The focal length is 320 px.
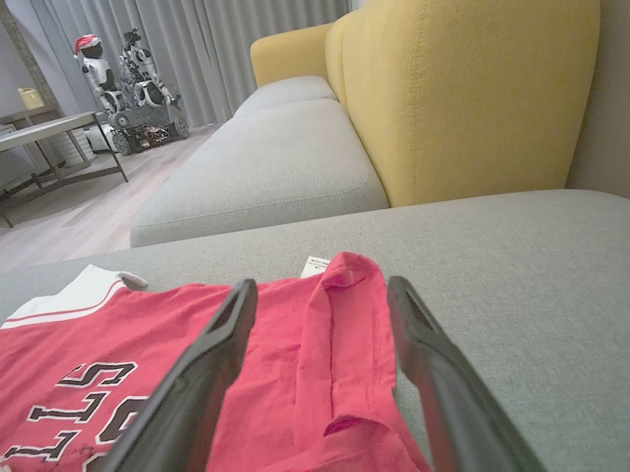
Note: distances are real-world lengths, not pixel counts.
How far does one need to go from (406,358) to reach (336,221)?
380 millimetres

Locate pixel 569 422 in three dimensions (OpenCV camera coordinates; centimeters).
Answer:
(15.5, 11.3, 18.1)

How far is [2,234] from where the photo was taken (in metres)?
1.837

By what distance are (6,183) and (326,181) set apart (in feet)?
8.812

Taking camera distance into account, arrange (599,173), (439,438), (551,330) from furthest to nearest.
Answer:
1. (599,173)
2. (551,330)
3. (439,438)

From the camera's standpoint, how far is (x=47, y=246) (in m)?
1.549

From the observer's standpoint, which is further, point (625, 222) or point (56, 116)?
point (56, 116)

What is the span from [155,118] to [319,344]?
11.644 ft

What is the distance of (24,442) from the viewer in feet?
0.738

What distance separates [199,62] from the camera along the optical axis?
135.97 inches

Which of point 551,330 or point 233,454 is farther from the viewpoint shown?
point 551,330

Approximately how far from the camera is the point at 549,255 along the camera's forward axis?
1.020 feet

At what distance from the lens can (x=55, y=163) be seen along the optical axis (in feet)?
8.682

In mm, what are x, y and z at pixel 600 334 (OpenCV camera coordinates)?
(212, 73, 227)

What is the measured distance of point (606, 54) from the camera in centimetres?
48.3

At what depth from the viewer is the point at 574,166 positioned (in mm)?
573

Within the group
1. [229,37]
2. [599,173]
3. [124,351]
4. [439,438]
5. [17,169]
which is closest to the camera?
[439,438]

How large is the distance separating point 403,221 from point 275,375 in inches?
10.66

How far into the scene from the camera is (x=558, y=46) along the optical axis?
46.8 cm

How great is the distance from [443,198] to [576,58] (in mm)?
271

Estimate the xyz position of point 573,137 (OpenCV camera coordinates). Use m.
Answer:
(0.431, -0.164, 0.538)

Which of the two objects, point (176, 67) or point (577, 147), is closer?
point (577, 147)

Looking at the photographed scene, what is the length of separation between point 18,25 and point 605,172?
4.159 m
